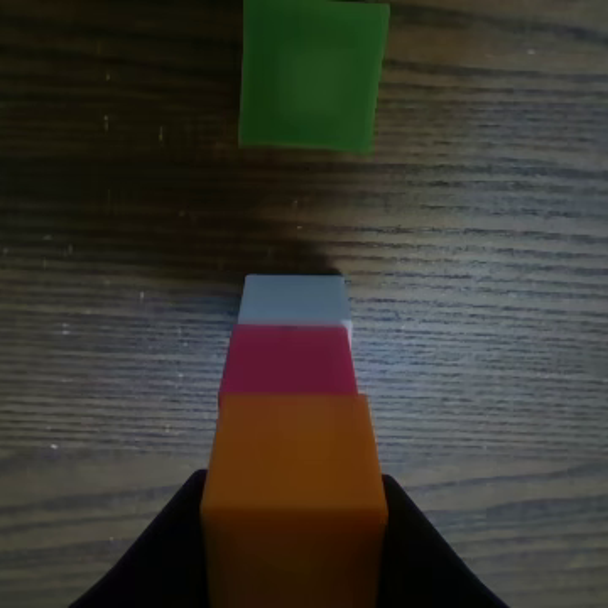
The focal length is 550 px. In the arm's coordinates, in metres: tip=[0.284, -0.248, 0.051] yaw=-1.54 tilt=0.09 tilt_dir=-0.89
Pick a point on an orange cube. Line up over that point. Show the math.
Orange cube: at (291, 507)
Spot straight below the gripper: (286, 507)
Gap right in the image ≈ 0.000 m
Gap up in the image ≈ 0.014 m
Image right, in the arm's axes = (cos(yaw), sin(yaw)) = (cos(-1.54), sin(-1.54)) = (0.031, -1.000)
Image up, in the arm's axes = (-sin(yaw), cos(yaw)) = (1.000, 0.031)
Move = gap right · image right + gap up · image up = 0.000 · (0.031, -1.000) + 0.014 · (1.000, 0.031) = (0.014, 0.000) m
New position = tip + move = (0.284, -0.248) + (0.014, 0.000) = (0.298, -0.248) m
Length of the move = √(0.014² + 0.000²) = 0.014 m
Already lined up (within 0.02 m)? 0.014 < 0.02, so yes
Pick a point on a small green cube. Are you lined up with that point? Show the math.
Small green cube: at (314, 41)
Spot straight below the gripper: (286, 507)
Gap right in the image ≈ 0.006 m
Gap up in the image ≈ 0.075 m
Image right, in the arm's axes = (cos(yaw), sin(yaw)) = (cos(-1.54), sin(-1.54)) = (0.031, -1.000)
Image up, in the arm's axes = (-sin(yaw), cos(yaw)) = (1.000, 0.031)
Move = gap right · image right + gap up · image up = 0.006 · (0.031, -1.000) + 0.075 · (1.000, 0.031) = (0.075, -0.004) m
New position = tip + move = (0.284, -0.248) + (0.075, -0.004) = (0.359, -0.252) m
Length of the move = √(0.075² + (-0.004)²) = 0.075 m
Lined up (within 0.02 m)? 0.075 ≥ 0.02, so no
